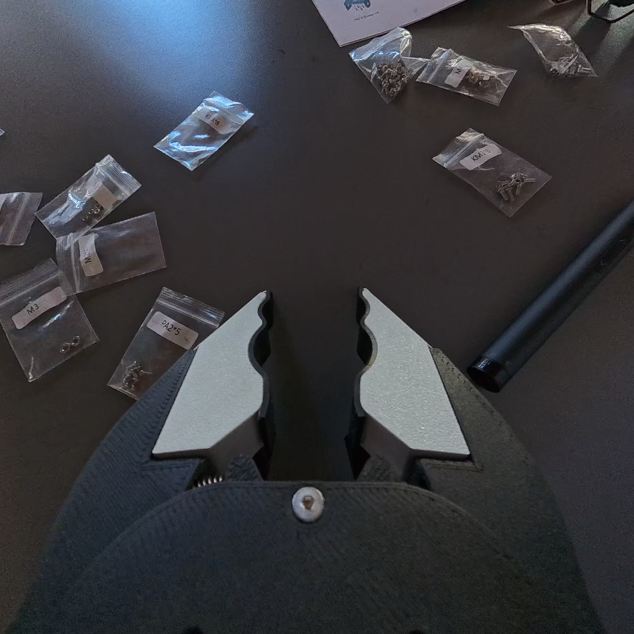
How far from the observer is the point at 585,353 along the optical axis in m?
0.139

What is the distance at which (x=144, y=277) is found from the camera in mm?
160

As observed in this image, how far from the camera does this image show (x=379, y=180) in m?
0.174

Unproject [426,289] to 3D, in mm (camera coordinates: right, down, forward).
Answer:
(62, -16, 152)

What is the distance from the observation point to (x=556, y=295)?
13.7cm

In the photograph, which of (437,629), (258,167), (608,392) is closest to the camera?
(437,629)

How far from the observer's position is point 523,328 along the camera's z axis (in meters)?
0.133

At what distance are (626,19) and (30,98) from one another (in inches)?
18.30

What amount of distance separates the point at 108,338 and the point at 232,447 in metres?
0.128

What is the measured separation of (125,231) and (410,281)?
0.179 meters

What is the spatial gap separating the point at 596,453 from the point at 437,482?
0.422 ft

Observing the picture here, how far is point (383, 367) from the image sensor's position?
8.5cm

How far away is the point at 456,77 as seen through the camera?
0.196 metres

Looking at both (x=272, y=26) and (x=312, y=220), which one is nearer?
(x=312, y=220)

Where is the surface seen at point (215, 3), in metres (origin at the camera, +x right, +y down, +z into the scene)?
(-0.087, -0.272, 0.232)

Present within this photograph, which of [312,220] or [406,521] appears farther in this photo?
[312,220]

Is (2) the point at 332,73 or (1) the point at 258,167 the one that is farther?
(2) the point at 332,73

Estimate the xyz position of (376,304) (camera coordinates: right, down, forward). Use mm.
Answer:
(27, -6, 118)

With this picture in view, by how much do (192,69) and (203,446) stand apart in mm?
277

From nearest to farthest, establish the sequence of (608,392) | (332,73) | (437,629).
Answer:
(437,629) → (608,392) → (332,73)

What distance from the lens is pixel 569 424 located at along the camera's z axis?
130 mm

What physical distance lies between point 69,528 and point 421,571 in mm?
64

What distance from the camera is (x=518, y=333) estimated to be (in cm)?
13.2
